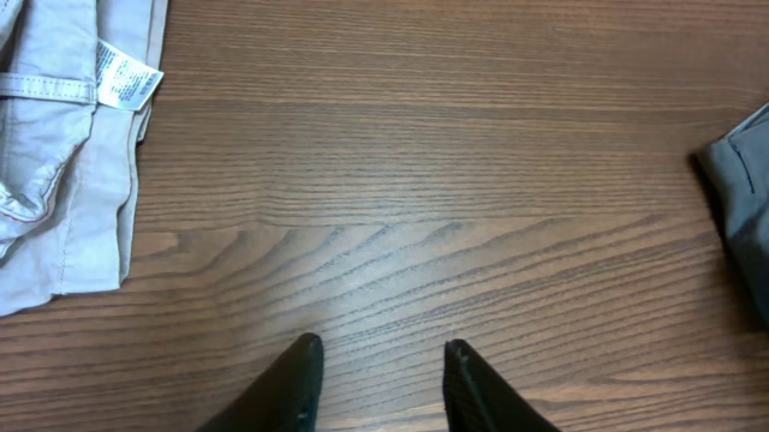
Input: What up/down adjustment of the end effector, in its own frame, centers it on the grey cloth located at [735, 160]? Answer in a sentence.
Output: The up/down offset of the grey cloth located at [735, 160] from the tool axis, in the gripper's frame, is 1.1in down.
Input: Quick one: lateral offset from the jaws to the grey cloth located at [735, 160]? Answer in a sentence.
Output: In the left-right direction, the grey cloth located at [735, 160] is displaced from the claw by 11.5in right.
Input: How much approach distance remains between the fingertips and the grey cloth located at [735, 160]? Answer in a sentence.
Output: In the pointing direction, the distance still to close between the jaws and the grey cloth located at [735, 160] is 9.4in.
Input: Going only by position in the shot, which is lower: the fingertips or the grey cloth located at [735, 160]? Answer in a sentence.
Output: In the shot, the fingertips appear lower than the grey cloth located at [735, 160].
